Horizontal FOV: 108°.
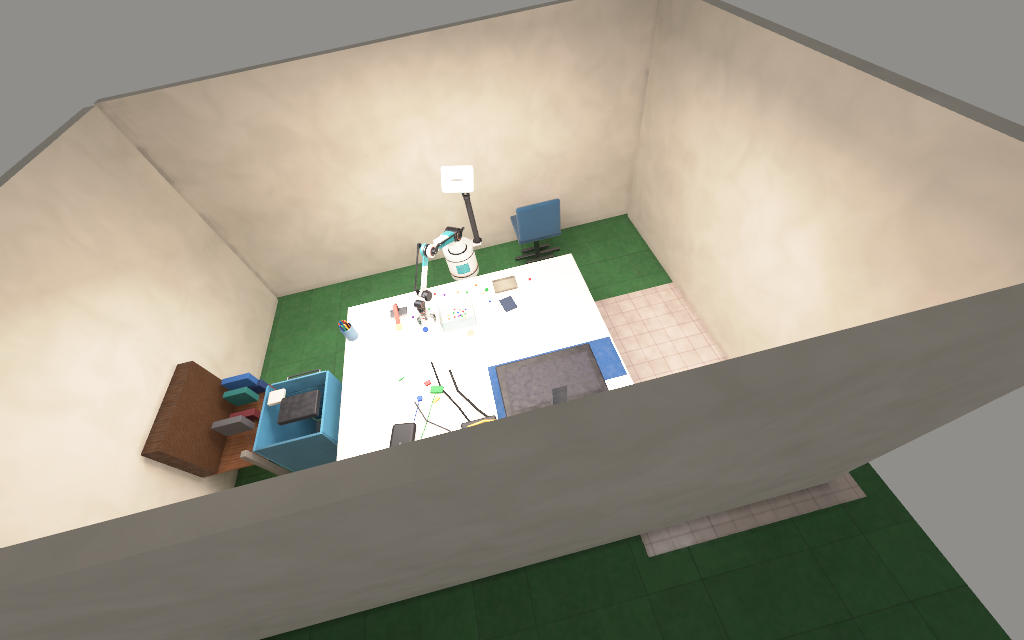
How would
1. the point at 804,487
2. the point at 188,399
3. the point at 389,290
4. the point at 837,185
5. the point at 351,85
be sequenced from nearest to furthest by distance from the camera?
the point at 837,185, the point at 804,487, the point at 188,399, the point at 351,85, the point at 389,290

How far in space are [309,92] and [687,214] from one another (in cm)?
363.7

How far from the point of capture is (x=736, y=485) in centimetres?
203.1

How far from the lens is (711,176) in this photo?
317.8 centimetres

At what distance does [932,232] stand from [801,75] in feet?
3.725

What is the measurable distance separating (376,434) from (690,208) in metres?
3.418

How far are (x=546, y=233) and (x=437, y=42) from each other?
1997 millimetres

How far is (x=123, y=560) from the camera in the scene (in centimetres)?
89.4

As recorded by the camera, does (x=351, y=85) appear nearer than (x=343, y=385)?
No

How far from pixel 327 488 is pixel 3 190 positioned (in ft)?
10.399

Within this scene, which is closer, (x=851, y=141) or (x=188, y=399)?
(x=851, y=141)

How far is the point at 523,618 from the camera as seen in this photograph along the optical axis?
261.1 cm

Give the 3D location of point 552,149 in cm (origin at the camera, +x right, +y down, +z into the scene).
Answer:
(45.0, -189.6, 417.5)

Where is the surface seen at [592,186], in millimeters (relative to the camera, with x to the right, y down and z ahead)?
(999, -1657, 4658)

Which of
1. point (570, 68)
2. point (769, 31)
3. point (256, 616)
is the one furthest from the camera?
point (570, 68)

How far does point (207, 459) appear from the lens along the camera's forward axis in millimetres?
3064

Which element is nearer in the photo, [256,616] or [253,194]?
[256,616]

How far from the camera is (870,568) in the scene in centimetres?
255.3

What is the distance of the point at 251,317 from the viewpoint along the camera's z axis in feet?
13.992

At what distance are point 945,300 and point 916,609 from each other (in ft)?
6.973

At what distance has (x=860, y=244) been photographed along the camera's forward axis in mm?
2081

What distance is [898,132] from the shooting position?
177.5cm

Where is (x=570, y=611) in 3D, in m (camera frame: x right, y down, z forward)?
(0.406, 2.022, 2.604)
